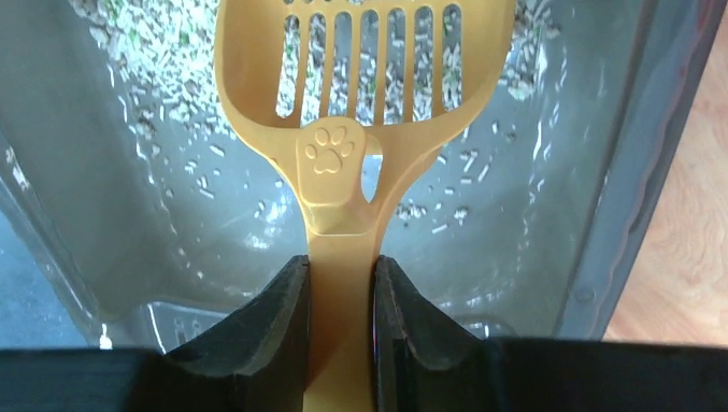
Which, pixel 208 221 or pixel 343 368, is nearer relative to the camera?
pixel 343 368

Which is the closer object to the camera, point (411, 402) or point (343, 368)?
point (411, 402)

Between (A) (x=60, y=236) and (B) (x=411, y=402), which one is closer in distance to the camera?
(B) (x=411, y=402)

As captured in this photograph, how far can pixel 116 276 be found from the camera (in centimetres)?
22.8

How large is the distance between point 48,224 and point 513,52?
214 mm

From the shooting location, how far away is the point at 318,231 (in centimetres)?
12.5

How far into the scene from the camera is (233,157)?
0.819ft

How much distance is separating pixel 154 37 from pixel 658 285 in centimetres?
29.9

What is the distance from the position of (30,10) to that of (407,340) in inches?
8.44

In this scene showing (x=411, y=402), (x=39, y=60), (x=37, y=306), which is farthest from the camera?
(x=37, y=306)

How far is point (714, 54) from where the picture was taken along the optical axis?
199 mm

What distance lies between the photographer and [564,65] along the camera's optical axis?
0.670 ft

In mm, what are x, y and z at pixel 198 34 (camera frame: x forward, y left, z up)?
(211, 77, 79)

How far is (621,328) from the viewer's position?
28.9 centimetres

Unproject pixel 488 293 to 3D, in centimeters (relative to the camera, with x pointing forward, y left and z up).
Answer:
(26.6, -7.1, -5.0)

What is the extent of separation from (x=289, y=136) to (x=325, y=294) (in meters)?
0.05

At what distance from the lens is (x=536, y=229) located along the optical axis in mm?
246

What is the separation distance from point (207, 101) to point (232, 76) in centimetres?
8.7

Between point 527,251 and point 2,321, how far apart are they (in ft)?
1.35

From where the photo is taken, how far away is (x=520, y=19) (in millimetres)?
196

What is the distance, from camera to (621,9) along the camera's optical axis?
7.47 inches

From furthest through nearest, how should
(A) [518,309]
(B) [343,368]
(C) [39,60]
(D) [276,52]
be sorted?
1. (A) [518,309]
2. (C) [39,60]
3. (D) [276,52]
4. (B) [343,368]

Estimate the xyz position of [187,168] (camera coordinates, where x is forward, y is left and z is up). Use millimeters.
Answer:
(256, 100, 21)
